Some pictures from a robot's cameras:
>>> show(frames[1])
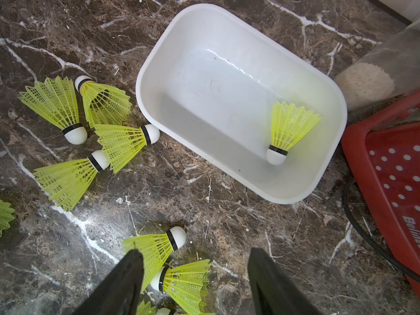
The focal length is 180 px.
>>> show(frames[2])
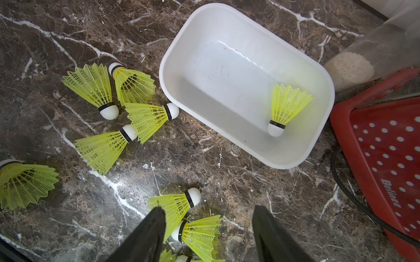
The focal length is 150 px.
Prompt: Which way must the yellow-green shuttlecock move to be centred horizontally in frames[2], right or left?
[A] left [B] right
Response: B

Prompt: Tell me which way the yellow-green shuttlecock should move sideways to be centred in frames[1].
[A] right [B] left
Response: A

